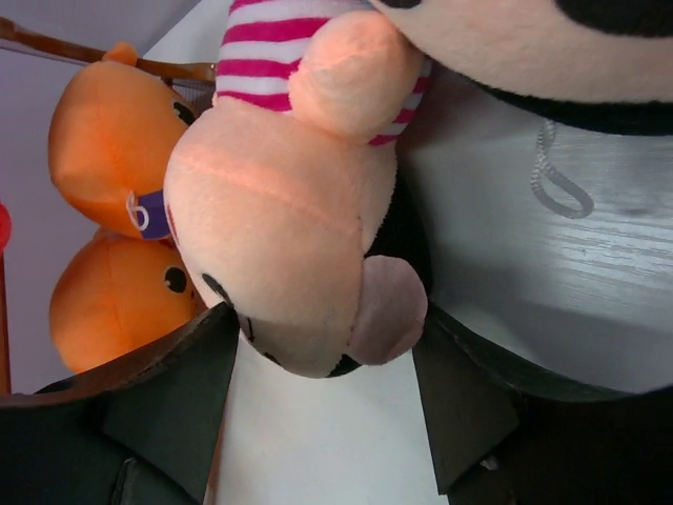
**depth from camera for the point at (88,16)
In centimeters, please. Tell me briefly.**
Looking through the camera, the point at (88,16) is about 47.8 cm away.

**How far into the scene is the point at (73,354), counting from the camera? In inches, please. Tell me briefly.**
From the lens, the point at (73,354) is about 11.2 in away.

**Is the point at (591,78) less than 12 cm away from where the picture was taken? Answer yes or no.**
yes

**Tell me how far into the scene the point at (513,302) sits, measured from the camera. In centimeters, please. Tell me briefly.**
In this image, the depth of the point at (513,302) is roughly 14.2 cm.

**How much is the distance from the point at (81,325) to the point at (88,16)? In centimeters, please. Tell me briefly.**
The estimated distance from the point at (88,16) to the point at (81,325) is 39.8 cm.

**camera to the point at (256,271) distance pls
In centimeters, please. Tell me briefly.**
Measured from the camera, the point at (256,271) is 11.7 cm away.

